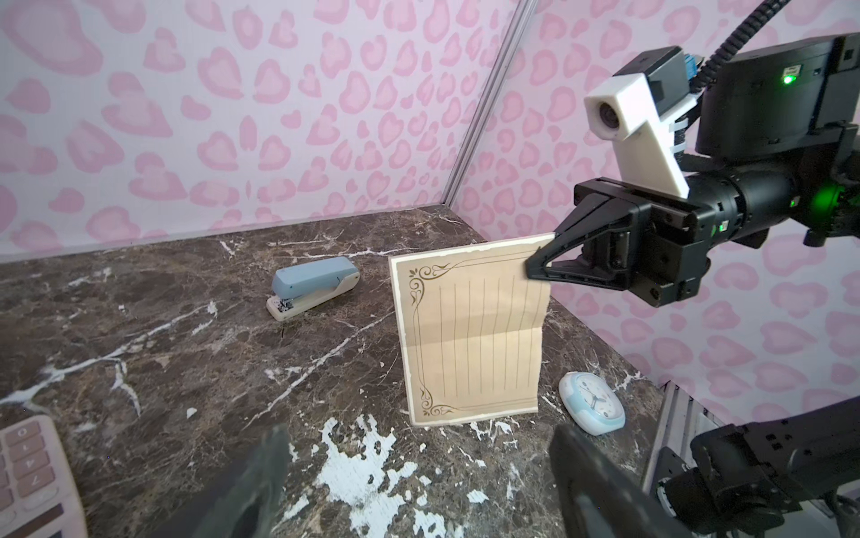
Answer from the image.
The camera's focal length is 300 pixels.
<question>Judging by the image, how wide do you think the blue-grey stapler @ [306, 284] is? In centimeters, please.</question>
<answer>7 cm.</answer>
